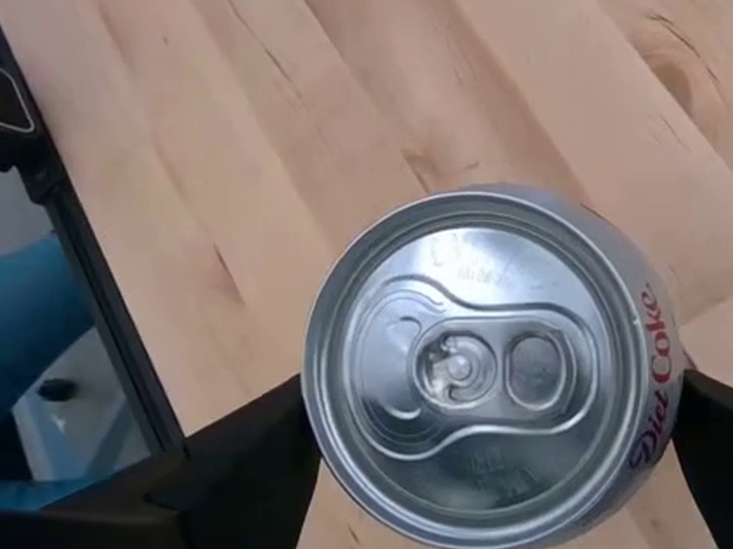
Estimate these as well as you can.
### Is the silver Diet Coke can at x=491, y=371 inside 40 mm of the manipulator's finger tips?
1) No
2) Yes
2

